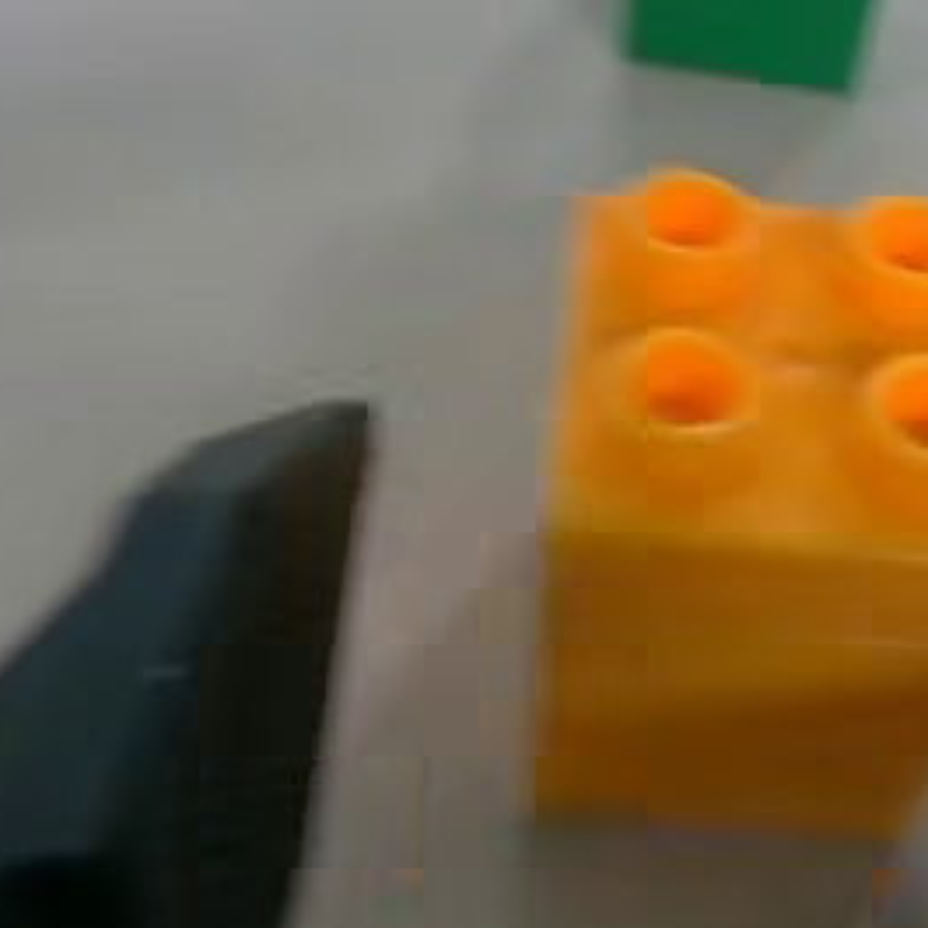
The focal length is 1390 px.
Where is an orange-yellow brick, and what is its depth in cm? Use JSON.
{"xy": [793, 548], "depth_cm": 8.9}
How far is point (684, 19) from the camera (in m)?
0.181
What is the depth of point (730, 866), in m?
0.111
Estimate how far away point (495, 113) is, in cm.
17.6
